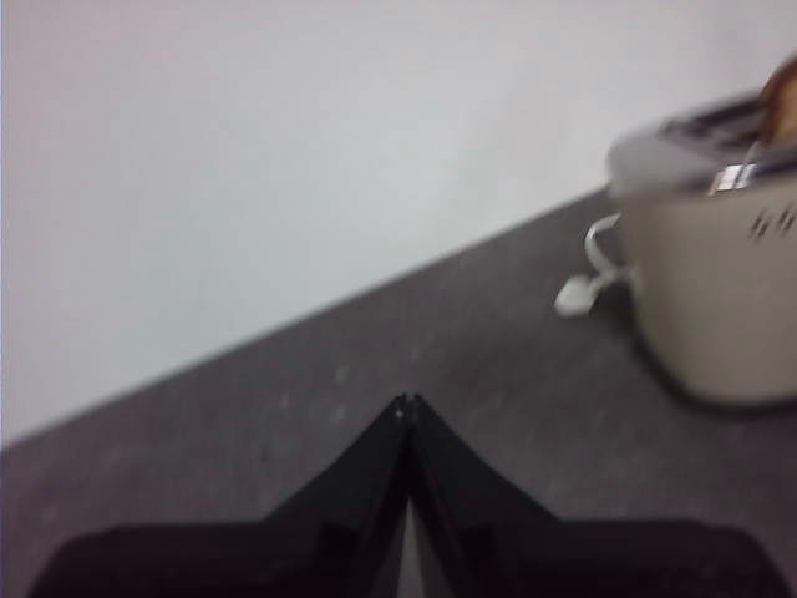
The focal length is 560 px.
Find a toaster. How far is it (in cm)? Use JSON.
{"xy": [704, 196], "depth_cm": 30.5}
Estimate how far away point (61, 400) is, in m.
0.706
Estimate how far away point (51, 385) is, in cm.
69.6
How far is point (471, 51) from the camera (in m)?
0.740
